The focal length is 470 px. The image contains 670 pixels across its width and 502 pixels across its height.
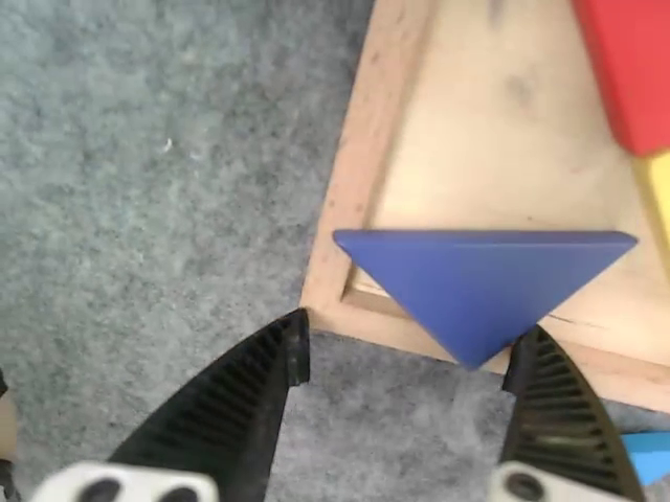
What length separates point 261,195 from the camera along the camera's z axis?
11.3 cm

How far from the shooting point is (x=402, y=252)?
0.108 metres

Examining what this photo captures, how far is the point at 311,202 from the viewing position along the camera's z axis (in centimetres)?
11.3

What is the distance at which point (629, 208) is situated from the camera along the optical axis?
109 mm

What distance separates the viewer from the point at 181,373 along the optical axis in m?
0.140

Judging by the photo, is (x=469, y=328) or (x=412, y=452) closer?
(x=469, y=328)

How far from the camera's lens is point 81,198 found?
115mm

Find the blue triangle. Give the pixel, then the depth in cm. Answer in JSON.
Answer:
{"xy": [477, 277], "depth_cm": 10.9}

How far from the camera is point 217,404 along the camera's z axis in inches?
3.59

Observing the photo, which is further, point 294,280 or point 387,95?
point 294,280

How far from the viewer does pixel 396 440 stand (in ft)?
0.491

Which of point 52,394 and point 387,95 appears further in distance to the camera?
point 52,394

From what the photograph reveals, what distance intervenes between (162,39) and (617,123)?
9.4 centimetres

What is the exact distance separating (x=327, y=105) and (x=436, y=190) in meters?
0.031

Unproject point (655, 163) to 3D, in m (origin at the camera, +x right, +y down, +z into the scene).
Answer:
(0.063, -0.018, 0.096)

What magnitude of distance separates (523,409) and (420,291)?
0.113 ft

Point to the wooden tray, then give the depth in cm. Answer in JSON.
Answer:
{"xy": [362, 177], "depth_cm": 10.2}

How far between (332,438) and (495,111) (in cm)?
10.9

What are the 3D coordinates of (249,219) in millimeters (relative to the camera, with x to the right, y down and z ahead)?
(-23, -8, 116)
